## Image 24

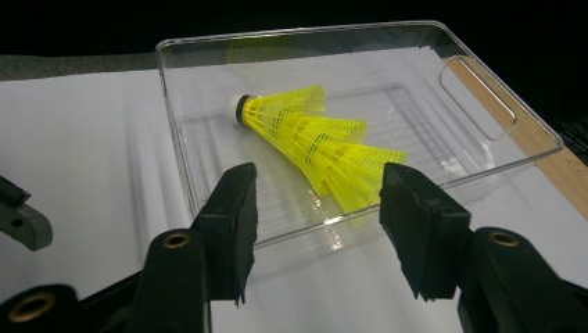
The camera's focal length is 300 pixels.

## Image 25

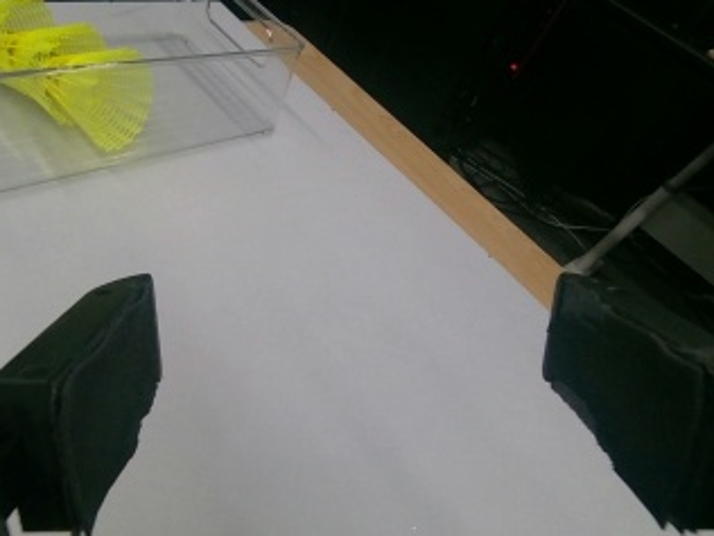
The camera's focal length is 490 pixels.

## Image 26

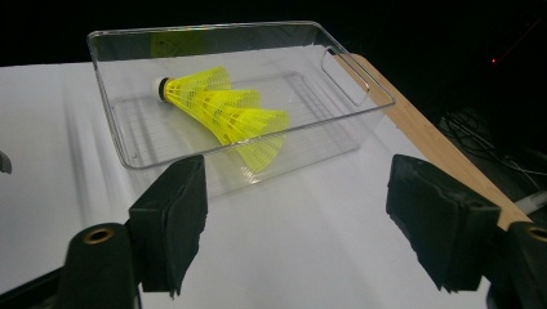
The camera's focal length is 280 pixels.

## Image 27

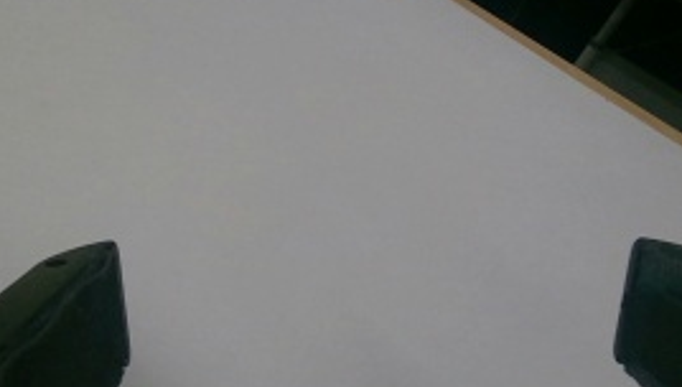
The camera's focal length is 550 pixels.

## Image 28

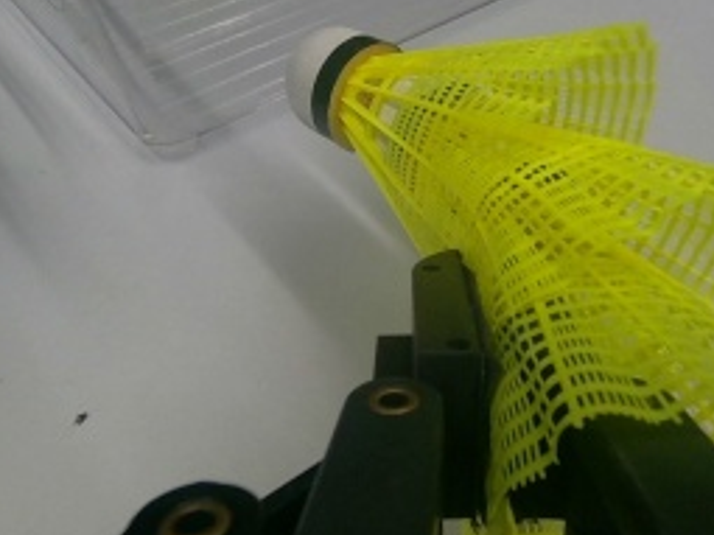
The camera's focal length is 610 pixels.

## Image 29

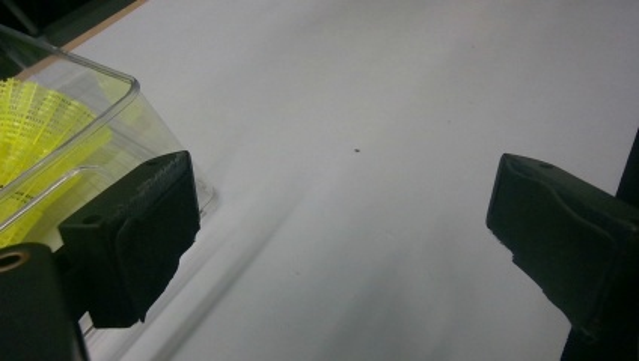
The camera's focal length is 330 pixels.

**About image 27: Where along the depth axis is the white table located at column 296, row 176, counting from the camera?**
~223 millimeters

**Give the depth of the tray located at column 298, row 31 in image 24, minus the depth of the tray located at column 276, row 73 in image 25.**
-115 millimeters

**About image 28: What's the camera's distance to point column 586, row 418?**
~67 millimeters

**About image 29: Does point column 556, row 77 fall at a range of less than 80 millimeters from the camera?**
No

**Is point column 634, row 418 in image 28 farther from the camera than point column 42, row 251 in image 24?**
No

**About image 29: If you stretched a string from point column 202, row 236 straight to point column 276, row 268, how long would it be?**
~49 millimeters

